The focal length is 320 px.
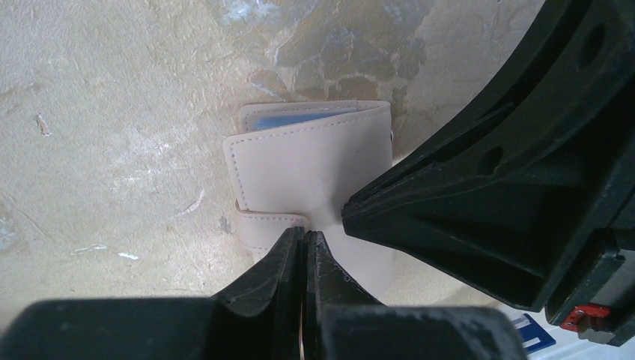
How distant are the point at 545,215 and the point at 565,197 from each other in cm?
1.1

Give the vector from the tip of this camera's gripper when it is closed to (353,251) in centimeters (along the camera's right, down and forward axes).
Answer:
(2.4, 1.2, 2.0)

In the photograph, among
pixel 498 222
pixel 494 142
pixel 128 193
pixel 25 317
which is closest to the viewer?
pixel 25 317

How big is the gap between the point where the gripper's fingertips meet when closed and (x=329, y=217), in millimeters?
16

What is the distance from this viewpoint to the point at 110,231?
0.166m

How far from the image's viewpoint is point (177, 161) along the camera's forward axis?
0.160 metres

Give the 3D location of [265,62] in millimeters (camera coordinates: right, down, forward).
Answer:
(-26, -56, 152)

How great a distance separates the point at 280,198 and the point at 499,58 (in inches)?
5.38

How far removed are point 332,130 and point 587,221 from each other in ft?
0.309

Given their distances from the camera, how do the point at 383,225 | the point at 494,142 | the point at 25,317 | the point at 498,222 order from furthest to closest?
the point at 383,225
the point at 498,222
the point at 494,142
the point at 25,317

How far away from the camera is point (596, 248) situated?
0.080 metres

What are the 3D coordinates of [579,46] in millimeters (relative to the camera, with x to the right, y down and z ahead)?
(52, -27, 65)

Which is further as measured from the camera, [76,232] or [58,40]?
[76,232]

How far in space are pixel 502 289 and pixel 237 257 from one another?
0.431 feet

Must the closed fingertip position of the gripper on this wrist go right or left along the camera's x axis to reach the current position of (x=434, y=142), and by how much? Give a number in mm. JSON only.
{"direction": "right", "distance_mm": 48}

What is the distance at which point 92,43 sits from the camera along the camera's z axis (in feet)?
0.450

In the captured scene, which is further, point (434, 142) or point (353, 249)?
point (353, 249)

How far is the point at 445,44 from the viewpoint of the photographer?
0.535 ft

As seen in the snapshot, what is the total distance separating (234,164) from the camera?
5.56 inches

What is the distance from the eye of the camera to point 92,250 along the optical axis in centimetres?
16.7

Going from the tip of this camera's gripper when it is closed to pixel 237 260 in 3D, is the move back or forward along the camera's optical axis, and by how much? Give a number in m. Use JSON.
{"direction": "forward", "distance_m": 0.035}

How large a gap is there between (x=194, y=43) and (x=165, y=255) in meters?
0.111

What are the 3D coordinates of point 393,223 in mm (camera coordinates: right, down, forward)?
(29, 17, 130)

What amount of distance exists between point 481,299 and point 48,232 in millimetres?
264

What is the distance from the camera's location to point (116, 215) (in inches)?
6.43

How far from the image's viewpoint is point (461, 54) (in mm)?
166

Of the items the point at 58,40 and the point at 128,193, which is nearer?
the point at 58,40
